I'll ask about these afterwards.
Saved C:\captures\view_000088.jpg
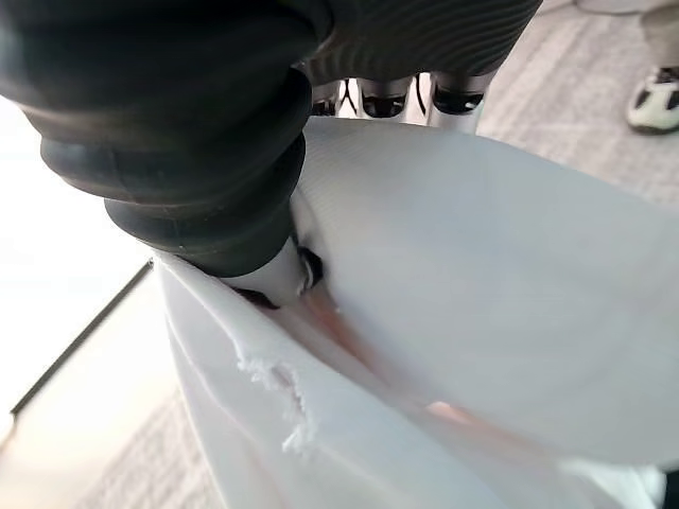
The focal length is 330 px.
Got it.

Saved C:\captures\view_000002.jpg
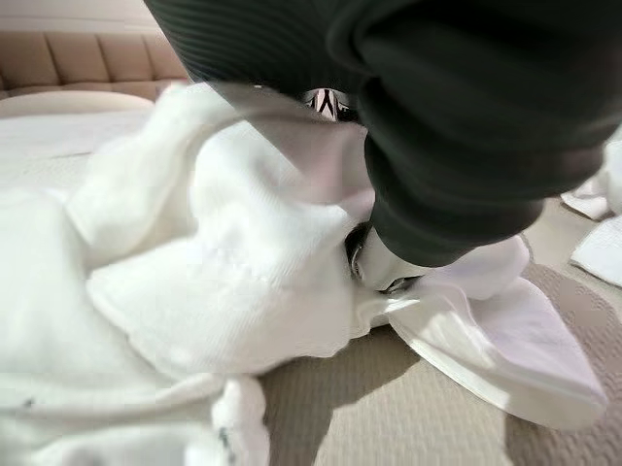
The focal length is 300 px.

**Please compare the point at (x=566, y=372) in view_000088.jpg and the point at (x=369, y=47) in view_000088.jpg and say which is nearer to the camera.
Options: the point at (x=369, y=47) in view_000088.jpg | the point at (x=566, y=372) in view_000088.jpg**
the point at (x=369, y=47) in view_000088.jpg

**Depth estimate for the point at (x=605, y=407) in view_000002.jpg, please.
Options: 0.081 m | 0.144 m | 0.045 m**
0.081 m

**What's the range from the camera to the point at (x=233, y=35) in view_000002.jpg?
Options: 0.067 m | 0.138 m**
0.067 m

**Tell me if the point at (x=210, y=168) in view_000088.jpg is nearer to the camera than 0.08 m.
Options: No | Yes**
Yes

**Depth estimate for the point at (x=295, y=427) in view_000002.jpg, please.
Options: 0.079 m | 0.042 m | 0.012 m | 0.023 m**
0.079 m

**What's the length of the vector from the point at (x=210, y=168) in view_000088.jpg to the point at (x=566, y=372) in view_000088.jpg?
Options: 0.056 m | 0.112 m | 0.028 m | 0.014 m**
0.112 m

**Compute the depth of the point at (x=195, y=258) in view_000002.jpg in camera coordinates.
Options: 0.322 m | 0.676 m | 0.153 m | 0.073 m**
0.073 m

